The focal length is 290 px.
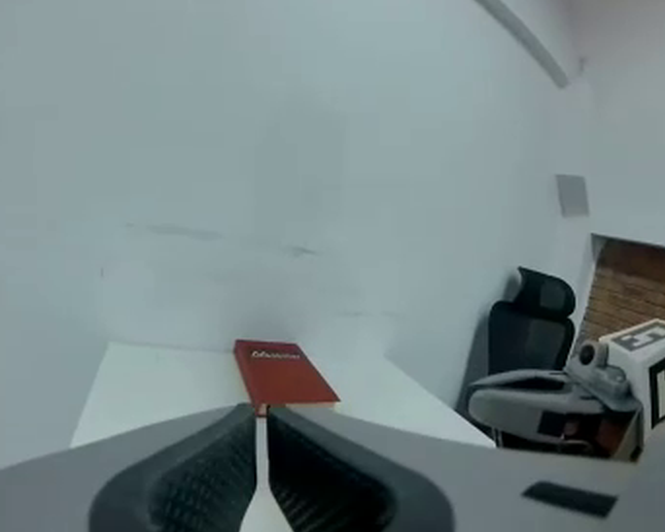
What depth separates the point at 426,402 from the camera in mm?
705

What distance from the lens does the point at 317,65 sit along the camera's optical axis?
642 millimetres

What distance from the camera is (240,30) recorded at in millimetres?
535

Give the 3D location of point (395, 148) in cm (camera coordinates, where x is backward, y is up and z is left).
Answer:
(-79.6, 32.0, -18.2)

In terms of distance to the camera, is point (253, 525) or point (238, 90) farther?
point (238, 90)

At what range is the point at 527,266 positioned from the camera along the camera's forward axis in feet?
4.18

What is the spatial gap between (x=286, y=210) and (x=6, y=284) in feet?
2.21

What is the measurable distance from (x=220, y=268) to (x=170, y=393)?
29.2 cm

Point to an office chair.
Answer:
[527,325]

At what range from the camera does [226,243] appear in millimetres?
622

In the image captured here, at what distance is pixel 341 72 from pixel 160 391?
830mm

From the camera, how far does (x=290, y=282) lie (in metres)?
0.72

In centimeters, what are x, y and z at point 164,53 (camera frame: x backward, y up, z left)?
(-46.9, 46.1, 32.8)

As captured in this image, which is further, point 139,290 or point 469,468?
point 139,290

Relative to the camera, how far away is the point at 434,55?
815 millimetres

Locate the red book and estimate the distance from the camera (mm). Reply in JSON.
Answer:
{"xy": [286, 373], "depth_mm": 602}

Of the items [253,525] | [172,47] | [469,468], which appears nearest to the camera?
[469,468]

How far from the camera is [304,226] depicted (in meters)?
0.71

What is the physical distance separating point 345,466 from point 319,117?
0.73 metres
